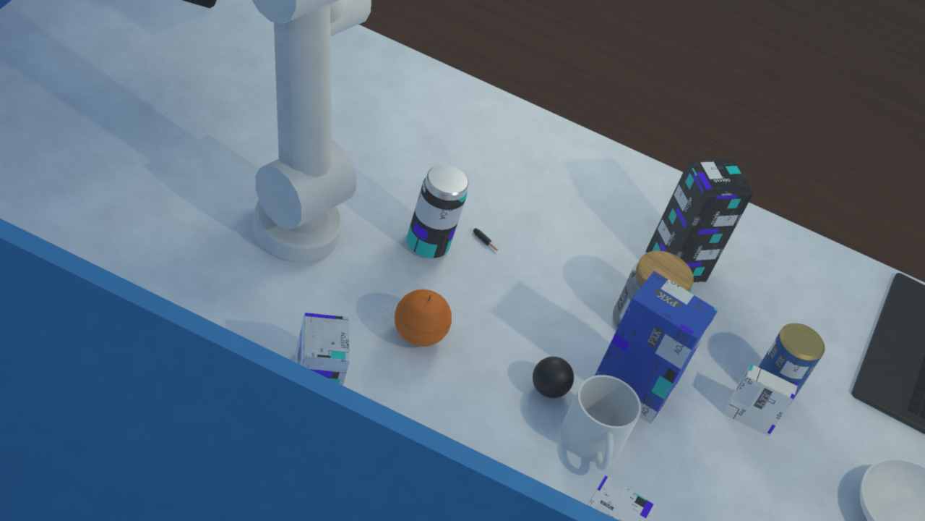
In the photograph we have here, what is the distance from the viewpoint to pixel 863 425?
2021 mm

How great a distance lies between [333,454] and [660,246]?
3.145 feet

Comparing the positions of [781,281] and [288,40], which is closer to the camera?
[288,40]

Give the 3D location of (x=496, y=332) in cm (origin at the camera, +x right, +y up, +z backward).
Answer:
(4.8, -10.1, -197.7)

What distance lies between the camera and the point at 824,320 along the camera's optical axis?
7.059 feet

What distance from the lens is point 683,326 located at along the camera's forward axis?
180.7 centimetres

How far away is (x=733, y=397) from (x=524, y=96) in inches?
64.18

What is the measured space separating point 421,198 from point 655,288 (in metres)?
0.362

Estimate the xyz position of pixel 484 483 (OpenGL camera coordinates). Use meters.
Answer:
(0.019, -0.193, -1.219)

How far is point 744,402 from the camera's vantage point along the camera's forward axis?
1.942 meters

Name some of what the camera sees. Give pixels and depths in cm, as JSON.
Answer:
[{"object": "mug", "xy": [607, 409], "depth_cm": 190.7}, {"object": "box", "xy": [324, 345], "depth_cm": 177.5}]

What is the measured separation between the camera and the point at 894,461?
6.338 feet

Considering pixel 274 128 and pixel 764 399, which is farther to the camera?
pixel 274 128

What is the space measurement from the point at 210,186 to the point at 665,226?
2.217 feet

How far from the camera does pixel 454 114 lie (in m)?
2.279

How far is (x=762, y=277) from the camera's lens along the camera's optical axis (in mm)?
2186

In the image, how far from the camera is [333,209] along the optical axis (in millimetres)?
2017

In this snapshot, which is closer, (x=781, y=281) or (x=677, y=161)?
(x=781, y=281)
